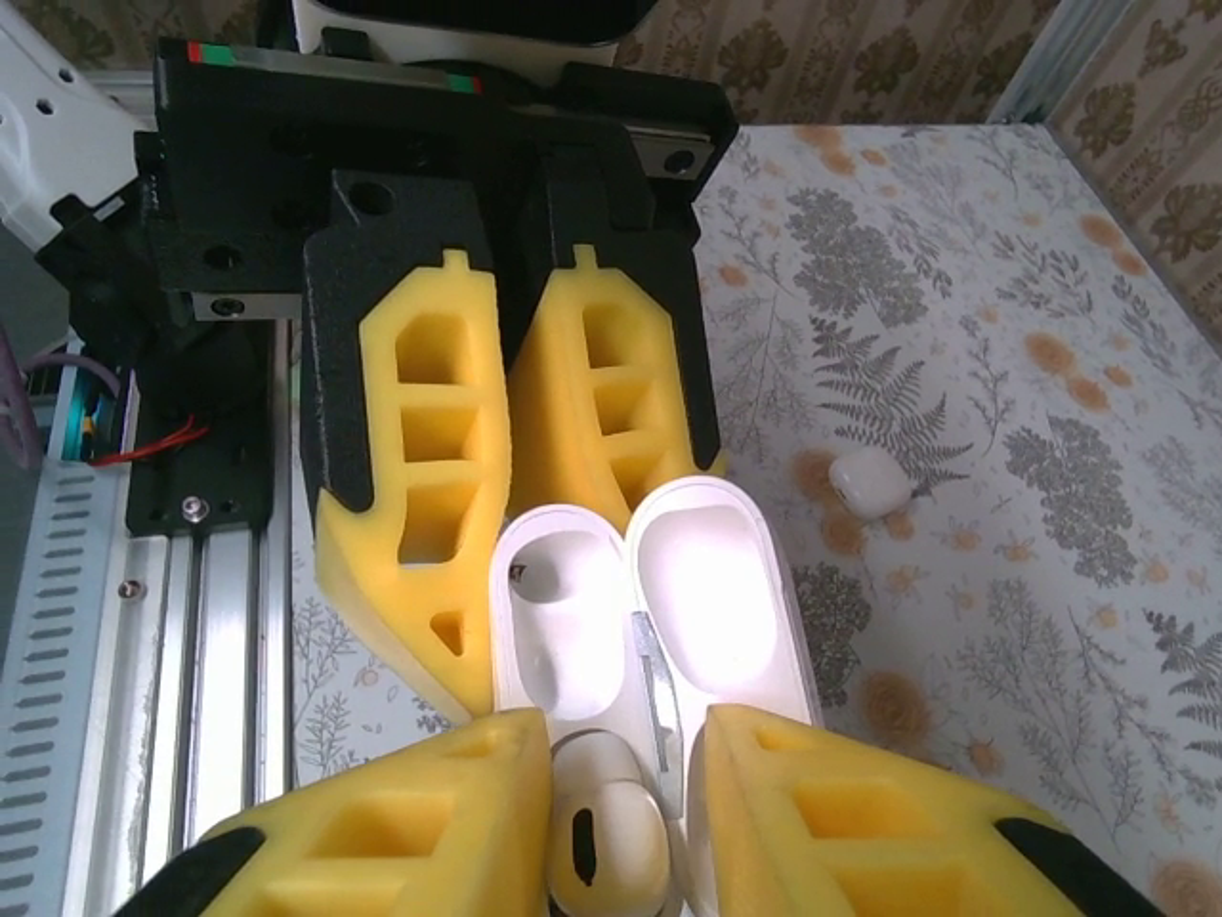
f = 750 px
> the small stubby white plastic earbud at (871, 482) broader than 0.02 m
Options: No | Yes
Yes
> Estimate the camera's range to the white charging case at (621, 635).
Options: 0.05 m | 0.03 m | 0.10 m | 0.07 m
0.10 m
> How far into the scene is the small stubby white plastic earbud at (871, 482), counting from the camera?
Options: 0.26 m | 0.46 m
0.46 m
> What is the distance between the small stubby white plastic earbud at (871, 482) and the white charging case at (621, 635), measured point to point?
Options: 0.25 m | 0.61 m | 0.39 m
0.39 m
